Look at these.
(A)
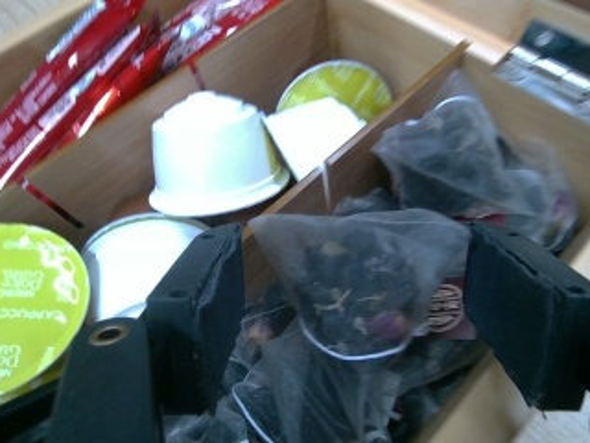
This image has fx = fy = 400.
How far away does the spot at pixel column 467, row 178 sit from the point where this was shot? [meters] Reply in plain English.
About 0.115 metres from the camera.
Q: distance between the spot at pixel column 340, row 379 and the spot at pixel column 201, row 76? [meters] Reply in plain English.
Around 0.117 metres, point to point.
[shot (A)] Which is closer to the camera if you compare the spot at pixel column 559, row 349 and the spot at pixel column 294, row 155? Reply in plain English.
Looks like the spot at pixel column 559, row 349.
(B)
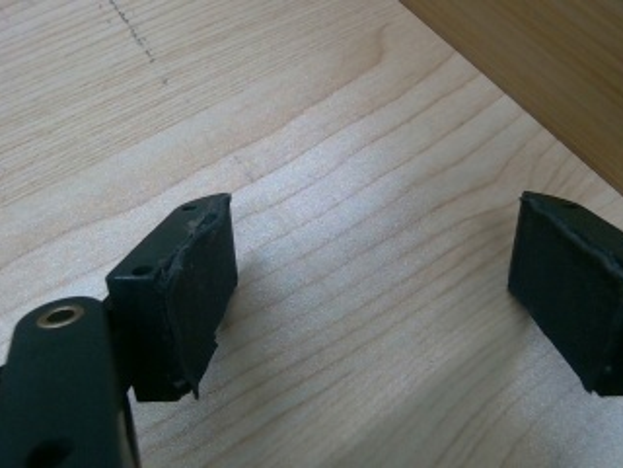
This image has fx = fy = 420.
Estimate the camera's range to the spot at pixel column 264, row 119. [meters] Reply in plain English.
Estimated at 0.126 metres.
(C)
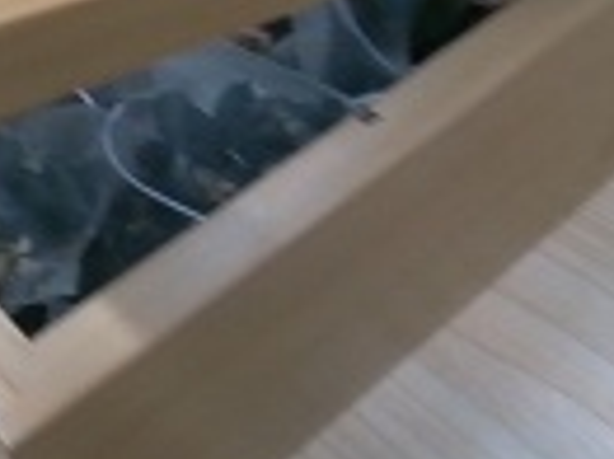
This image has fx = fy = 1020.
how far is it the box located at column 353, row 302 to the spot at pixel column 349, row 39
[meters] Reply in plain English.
Close to 0.056 metres.
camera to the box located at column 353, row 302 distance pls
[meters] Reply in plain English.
Its depth is about 0.190 metres.
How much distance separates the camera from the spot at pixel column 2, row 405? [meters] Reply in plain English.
Roughly 0.139 metres.
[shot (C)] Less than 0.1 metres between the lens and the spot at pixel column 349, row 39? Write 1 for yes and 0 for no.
0
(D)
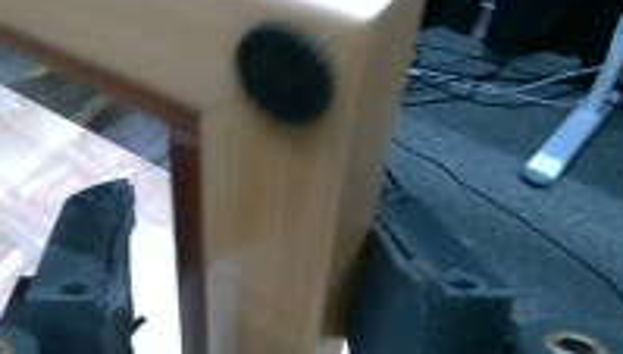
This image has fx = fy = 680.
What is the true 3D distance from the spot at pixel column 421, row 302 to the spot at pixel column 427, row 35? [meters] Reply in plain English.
About 2.130 metres.
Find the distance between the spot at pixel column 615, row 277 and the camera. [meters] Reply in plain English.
Roughly 1.437 metres.
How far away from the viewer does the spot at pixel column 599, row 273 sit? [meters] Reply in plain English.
About 1.443 metres.
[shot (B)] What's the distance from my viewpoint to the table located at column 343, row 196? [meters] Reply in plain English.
It's about 0.113 metres away.
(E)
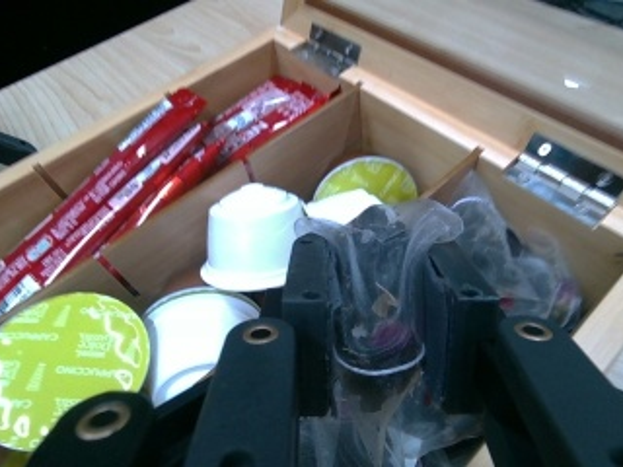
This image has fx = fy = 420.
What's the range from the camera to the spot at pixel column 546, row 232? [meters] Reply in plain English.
0.160 metres.
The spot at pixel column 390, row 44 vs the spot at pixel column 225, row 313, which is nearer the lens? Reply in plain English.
the spot at pixel column 225, row 313
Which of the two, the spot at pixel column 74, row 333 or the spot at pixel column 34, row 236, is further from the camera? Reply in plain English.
The spot at pixel column 34, row 236, it's more distant.
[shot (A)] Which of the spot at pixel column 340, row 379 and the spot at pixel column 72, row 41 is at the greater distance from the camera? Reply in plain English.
I think the spot at pixel column 72, row 41.
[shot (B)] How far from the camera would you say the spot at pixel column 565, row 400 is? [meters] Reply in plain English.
About 0.087 metres.
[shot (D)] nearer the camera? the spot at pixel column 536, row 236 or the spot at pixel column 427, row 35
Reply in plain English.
The spot at pixel column 536, row 236 is nearer.
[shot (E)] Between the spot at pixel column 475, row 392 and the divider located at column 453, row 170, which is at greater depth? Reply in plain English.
The divider located at column 453, row 170, by depth.
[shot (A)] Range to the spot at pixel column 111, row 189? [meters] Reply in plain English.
Depth: 0.156 metres.
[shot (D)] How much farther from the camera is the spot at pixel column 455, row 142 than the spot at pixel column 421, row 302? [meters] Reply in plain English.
1.650 metres, approximately.
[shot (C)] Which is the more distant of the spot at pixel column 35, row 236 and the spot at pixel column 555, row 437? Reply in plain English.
The spot at pixel column 555, row 437 is the more distant one.
